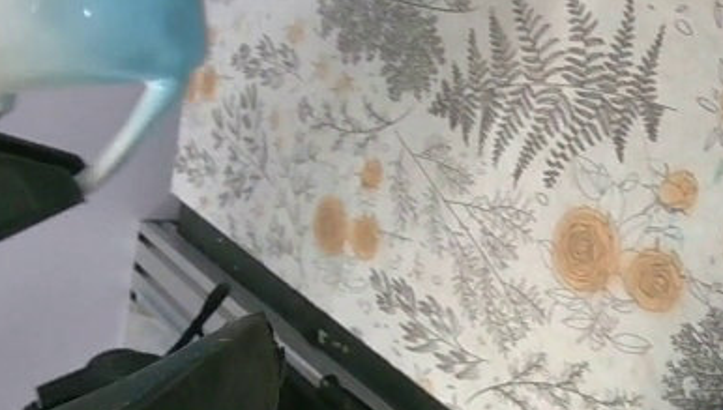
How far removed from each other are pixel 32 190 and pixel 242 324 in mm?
170

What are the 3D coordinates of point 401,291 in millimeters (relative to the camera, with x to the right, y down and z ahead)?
(25, 50, 475)

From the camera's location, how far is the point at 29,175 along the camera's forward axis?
282mm

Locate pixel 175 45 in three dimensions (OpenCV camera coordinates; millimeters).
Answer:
(-56, -49, 265)

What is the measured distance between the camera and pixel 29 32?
250 millimetres

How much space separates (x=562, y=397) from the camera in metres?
0.370

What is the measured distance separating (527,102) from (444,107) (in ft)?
0.210

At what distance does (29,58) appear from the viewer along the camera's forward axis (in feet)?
0.835

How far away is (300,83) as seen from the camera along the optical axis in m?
0.579

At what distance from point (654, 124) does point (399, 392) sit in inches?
9.09

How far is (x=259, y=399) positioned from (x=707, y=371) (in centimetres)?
22.9

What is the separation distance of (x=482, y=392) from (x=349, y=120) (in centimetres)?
20.0

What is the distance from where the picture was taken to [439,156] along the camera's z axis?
45.1 cm

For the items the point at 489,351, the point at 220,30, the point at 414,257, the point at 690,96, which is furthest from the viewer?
the point at 220,30

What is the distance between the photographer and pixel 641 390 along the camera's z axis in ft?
1.092

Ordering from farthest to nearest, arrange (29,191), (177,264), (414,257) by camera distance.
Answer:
(177,264) → (414,257) → (29,191)

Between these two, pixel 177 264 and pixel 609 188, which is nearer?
pixel 609 188

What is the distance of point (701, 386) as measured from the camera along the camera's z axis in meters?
0.308

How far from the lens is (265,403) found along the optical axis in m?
0.145

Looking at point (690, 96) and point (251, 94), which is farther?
point (251, 94)

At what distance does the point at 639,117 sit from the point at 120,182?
1.842ft

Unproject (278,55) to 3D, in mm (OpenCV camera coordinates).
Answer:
(-56, -107, 604)

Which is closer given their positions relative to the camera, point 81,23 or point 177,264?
point 81,23
